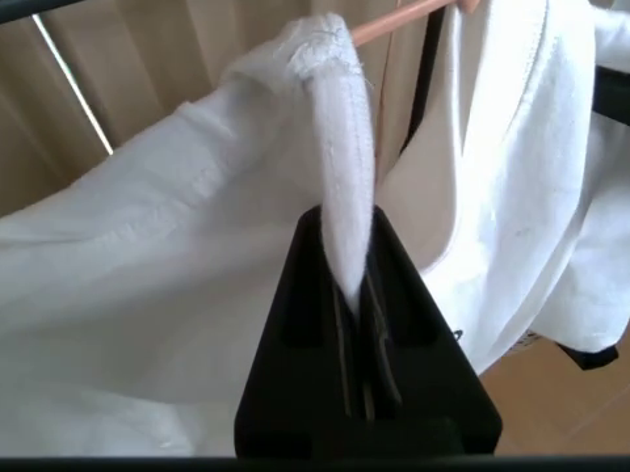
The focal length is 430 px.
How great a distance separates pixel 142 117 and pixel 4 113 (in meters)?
0.185

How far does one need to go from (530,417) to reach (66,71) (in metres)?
1.325

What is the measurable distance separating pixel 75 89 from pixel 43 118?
0.066 meters

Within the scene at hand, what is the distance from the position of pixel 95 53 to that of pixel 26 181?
0.246 meters

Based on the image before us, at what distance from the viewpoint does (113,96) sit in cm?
63.4

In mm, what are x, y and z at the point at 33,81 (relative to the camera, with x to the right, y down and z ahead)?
(-384, -211, 570)

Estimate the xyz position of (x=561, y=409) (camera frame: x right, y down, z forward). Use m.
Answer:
(0.681, 0.482, 1.177)

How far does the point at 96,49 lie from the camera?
0.574 m

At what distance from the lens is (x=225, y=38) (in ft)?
2.161

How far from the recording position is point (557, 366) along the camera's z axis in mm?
1251

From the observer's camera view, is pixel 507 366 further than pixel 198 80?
Yes

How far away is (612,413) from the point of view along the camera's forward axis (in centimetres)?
116.3

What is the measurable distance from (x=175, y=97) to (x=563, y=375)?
4.148ft

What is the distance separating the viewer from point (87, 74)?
1.937 feet

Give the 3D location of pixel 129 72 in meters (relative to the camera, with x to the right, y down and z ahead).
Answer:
(-0.274, -0.242, 0.621)

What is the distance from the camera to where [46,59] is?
55.6 centimetres

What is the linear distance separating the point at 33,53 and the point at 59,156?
172 mm

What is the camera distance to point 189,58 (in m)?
0.652

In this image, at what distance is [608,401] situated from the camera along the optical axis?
1182 mm
